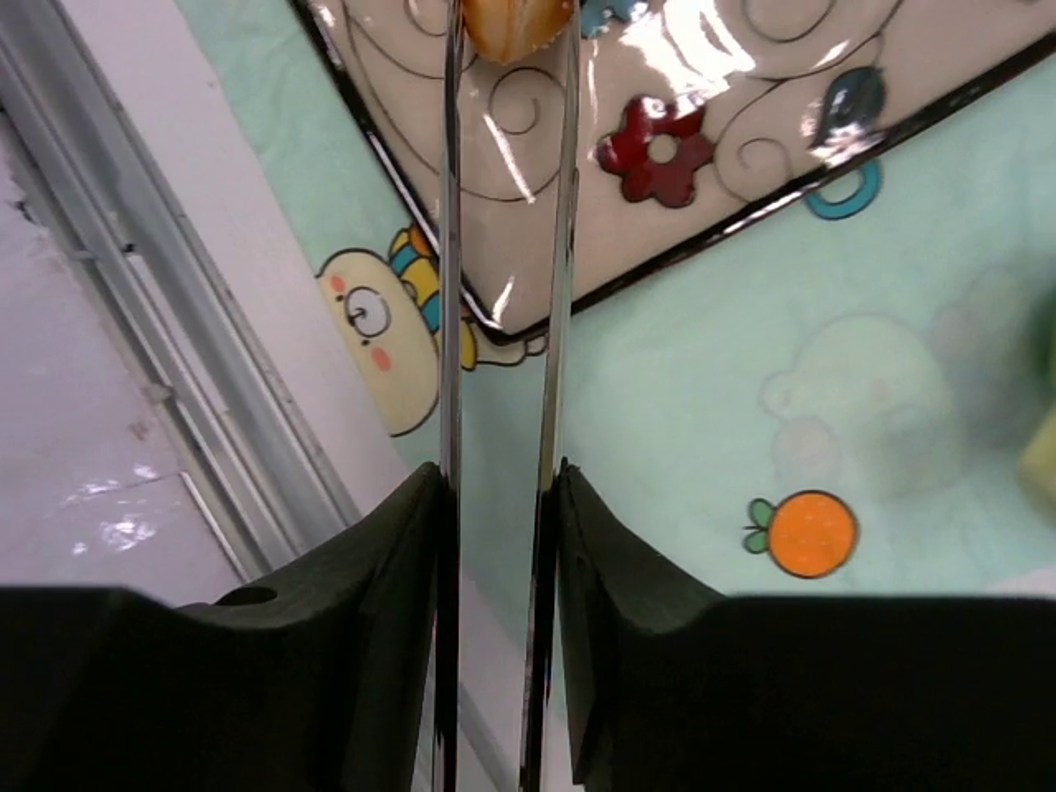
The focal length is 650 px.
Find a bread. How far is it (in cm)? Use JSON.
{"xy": [507, 32], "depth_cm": 17.7}
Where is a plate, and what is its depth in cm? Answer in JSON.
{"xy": [723, 106], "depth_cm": 20.6}
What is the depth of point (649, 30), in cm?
20.6
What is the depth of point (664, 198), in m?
0.211
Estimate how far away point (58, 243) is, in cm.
25.7
